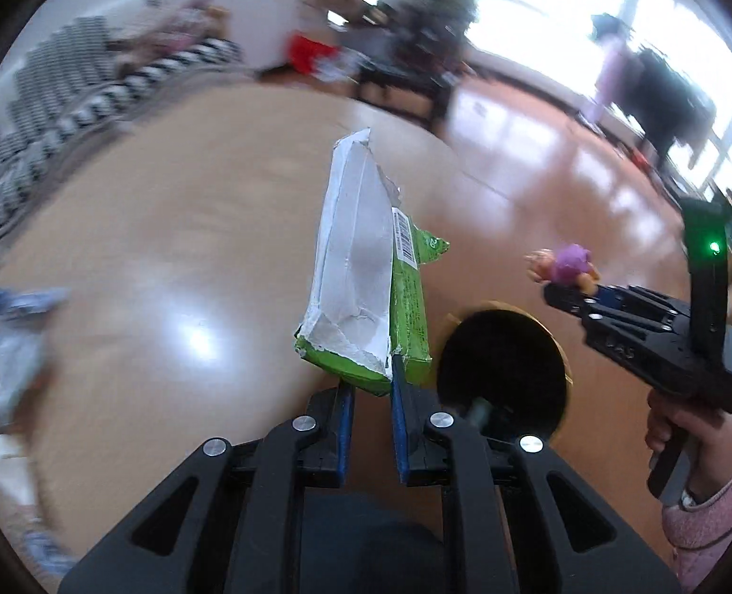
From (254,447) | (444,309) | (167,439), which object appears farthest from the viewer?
(444,309)

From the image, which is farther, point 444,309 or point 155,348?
point 444,309

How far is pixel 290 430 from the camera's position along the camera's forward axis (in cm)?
7.3

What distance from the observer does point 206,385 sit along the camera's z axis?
0.160m

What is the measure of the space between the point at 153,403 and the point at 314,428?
0.496 feet

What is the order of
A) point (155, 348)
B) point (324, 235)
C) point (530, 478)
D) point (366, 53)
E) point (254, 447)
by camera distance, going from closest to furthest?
point (530, 478)
point (254, 447)
point (324, 235)
point (155, 348)
point (366, 53)

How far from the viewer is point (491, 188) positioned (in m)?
1.050

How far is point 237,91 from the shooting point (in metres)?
0.409

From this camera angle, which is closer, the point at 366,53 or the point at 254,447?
the point at 254,447

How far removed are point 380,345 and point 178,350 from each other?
0.149 meters

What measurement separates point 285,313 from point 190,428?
4.00 inches

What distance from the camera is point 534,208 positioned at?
1.025 m

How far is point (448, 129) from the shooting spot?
1292 mm

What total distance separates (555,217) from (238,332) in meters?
1.275

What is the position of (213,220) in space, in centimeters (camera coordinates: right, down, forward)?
(-13.7, -6.9, 23.1)

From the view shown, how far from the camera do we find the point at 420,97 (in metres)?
1.467

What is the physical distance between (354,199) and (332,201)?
0.038 ft

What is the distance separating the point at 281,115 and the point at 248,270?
0.913 feet

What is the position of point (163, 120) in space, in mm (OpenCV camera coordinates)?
(-362, -315, 355)

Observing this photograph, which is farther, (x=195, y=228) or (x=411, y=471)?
(x=195, y=228)

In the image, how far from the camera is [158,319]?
0.178 m

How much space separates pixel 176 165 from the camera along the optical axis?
27.7cm

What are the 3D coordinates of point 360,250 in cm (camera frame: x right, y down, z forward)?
(-0.2, -1.9, 11.7)
